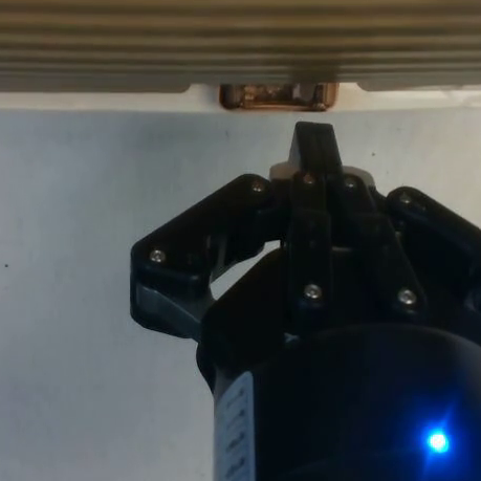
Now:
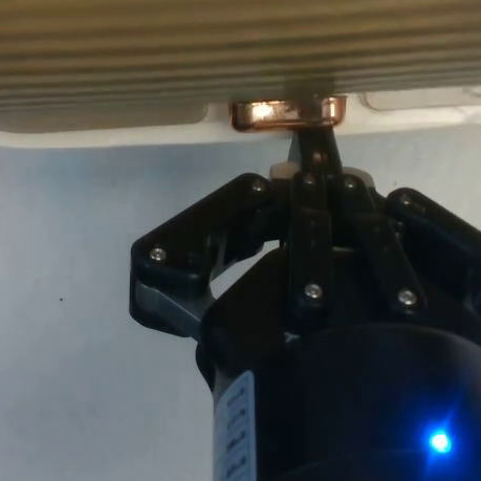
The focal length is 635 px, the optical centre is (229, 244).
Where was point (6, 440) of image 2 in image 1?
out of view
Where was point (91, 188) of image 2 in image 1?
[42, 144]
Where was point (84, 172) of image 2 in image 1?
[34, 126]
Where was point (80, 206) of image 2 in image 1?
[28, 165]
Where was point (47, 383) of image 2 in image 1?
out of view
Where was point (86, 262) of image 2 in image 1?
[34, 226]
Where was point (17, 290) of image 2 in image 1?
out of view
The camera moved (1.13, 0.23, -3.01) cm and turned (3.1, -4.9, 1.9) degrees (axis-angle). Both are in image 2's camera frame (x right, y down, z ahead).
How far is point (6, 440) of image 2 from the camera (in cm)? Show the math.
Same point in image 1: out of view, so can't triangulate
Estimated depth ≈ 52.9 cm
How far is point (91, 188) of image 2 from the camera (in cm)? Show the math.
Same point in image 1: (42, 144)
Lens distortion: small
Without the rotation = (42, 144) rotated by (-3.1, 4.9, -1.9) degrees = (98, 186)
Parallax in x = 98 - 91 = 7 px, too small to triangulate
Estimated depth ≈ 43.8 cm
